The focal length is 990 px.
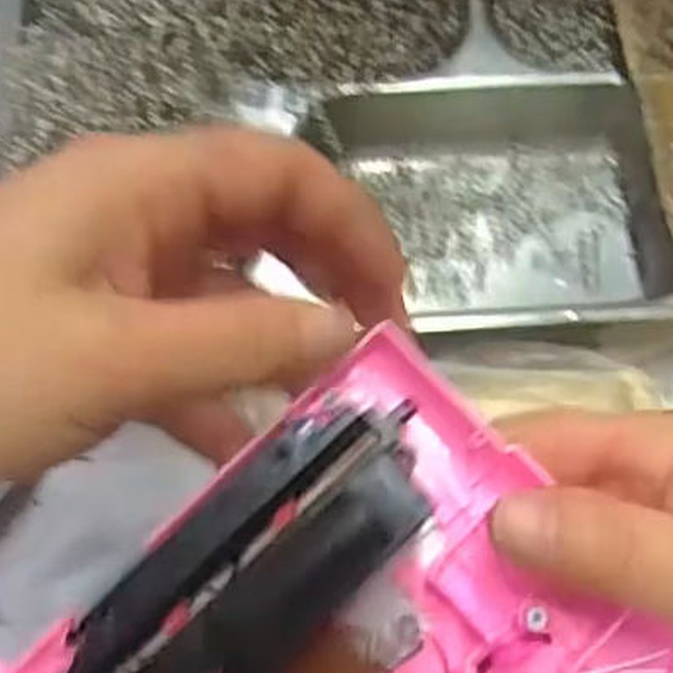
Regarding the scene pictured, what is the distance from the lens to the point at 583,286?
397 mm

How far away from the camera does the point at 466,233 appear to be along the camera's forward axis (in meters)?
0.404

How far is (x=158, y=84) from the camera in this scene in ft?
1.231

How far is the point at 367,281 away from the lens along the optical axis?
0.241 m

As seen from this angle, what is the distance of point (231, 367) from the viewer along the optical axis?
0.687 feet

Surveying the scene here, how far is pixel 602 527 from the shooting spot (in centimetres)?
21.1

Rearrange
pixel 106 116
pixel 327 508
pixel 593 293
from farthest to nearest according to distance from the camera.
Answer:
pixel 593 293, pixel 106 116, pixel 327 508

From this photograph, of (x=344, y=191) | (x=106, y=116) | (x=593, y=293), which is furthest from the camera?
(x=593, y=293)

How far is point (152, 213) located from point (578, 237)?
0.240 metres

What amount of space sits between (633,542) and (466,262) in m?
0.204

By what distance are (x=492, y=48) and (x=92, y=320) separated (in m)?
0.268

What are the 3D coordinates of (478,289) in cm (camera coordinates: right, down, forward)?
(5.7, -1.9, 39.6)

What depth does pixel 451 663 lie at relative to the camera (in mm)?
234

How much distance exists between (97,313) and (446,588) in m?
0.106

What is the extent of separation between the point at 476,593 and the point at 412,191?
215mm

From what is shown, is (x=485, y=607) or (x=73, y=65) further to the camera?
(x=73, y=65)

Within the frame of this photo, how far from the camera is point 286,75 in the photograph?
0.386 m

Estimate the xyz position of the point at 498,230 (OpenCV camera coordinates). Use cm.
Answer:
(6.7, -4.4, 40.5)

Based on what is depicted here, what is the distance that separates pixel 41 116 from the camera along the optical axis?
0.363 meters

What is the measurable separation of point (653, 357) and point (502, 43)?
14.3 cm

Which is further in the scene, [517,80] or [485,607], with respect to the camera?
[517,80]

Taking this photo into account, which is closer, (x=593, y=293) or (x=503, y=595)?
(x=503, y=595)

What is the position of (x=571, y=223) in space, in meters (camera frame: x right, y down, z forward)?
(0.097, -0.047, 0.407)
